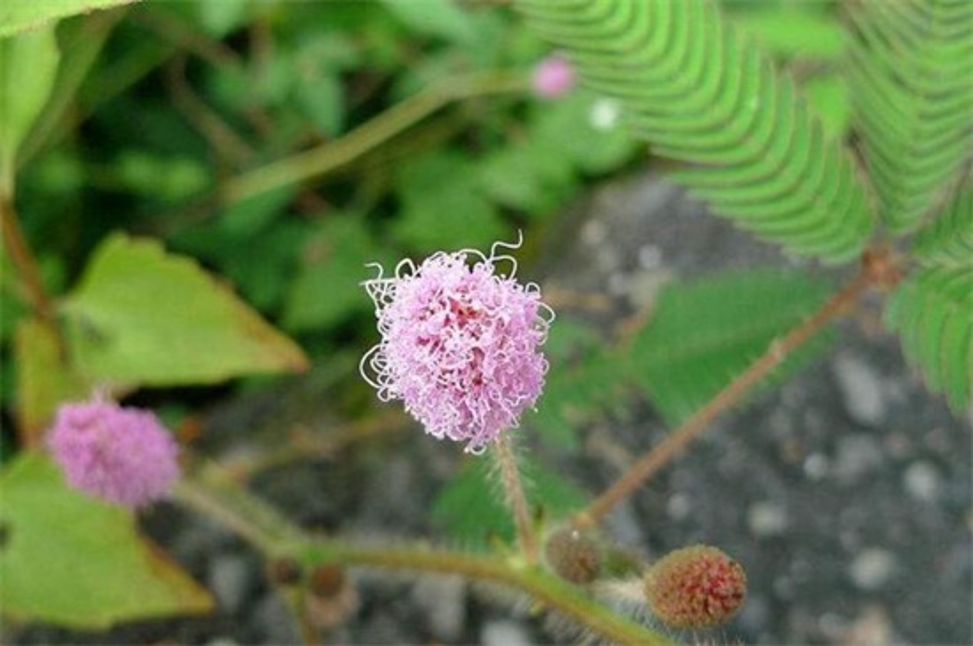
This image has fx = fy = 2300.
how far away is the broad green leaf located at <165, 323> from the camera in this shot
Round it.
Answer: 28 cm.
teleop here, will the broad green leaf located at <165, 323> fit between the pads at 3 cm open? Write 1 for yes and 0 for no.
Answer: 1
